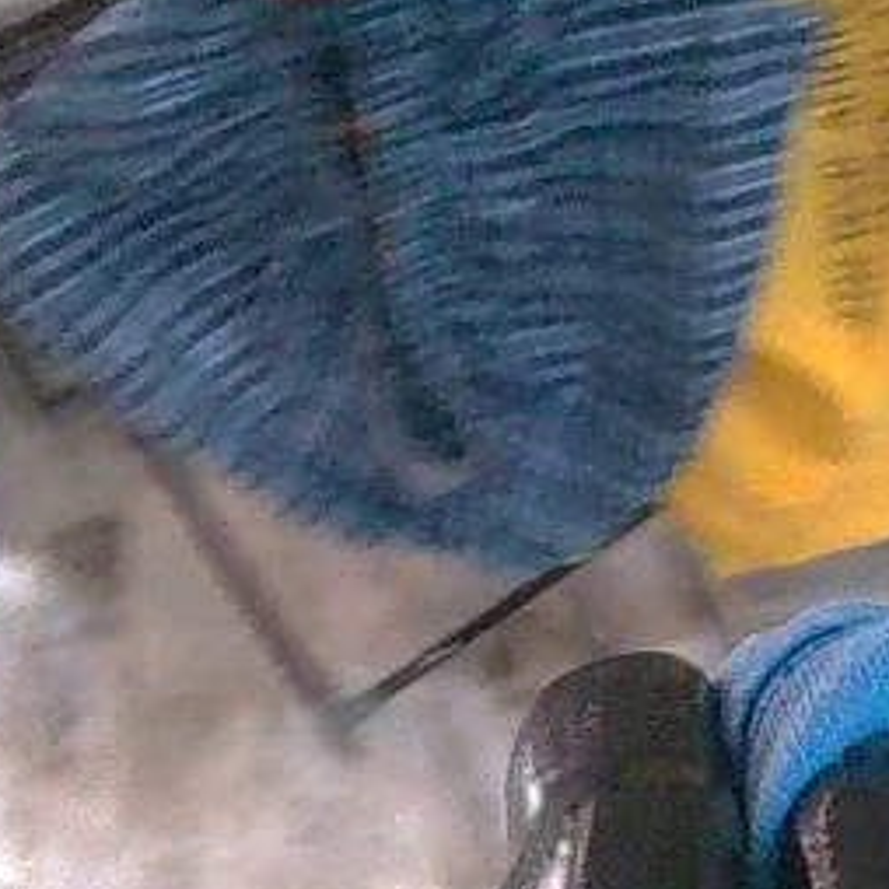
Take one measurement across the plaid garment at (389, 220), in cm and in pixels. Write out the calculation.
True size ~ 36.9 cm
Opposite edges: (5, 124), (745, 309)
Apparent size = sqrt((745 - 5)**2 + (309 - 124)**2) = 763 px
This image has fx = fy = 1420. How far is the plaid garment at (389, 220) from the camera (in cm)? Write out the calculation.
Depth = focal length * true size / apparent size = 1420 * 36.9 / 763 = 68.7 cm
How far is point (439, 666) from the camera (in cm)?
128.3
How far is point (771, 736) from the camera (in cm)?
8.3
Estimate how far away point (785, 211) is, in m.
0.78
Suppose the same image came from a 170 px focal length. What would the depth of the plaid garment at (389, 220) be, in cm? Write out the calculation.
Depth = focal length * true size / apparent size = 170 * 36.9 / 763 = 8.2 cm
